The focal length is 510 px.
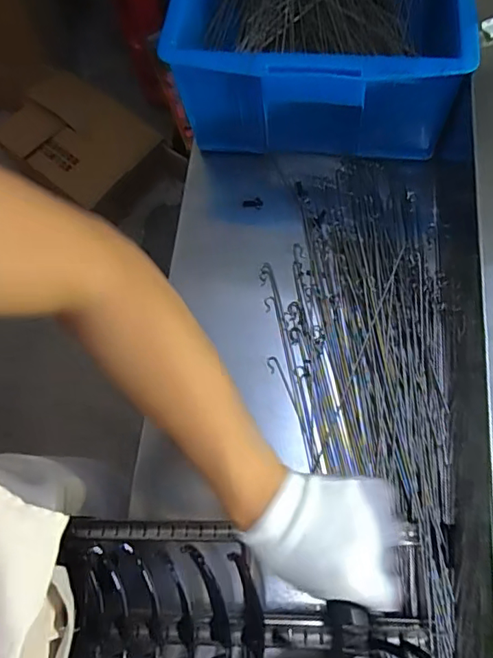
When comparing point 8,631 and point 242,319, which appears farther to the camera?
point 242,319

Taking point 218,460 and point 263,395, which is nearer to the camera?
point 218,460

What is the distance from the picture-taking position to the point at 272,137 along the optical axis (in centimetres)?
60.4

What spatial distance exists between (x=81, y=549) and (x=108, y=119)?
1.271 metres

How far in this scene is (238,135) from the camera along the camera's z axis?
1.997 ft

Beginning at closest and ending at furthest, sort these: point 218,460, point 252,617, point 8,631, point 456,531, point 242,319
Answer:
point 8,631 → point 218,460 → point 252,617 → point 456,531 → point 242,319

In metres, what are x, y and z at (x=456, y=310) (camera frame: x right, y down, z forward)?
(0.220, -0.019, 0.518)

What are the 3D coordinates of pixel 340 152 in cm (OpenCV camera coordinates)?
(11.6, -21.3, 61.2)

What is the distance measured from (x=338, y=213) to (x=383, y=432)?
255mm

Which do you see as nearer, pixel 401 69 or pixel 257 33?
pixel 401 69

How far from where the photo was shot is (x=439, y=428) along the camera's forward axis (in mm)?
484

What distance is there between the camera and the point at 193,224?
748 millimetres

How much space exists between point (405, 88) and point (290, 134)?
142 mm

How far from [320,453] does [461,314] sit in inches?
7.99

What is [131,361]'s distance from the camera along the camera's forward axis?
33.1cm

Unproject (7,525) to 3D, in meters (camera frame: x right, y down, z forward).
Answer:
(-0.106, 0.088, 0.240)

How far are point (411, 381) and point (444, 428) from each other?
0.054 metres

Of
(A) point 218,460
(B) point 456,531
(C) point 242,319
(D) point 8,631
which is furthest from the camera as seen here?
(C) point 242,319

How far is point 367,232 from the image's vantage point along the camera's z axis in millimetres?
575

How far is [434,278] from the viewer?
1.781ft

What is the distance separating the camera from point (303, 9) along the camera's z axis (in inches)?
22.90

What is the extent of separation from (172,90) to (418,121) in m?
1.129

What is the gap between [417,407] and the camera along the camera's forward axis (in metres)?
0.487
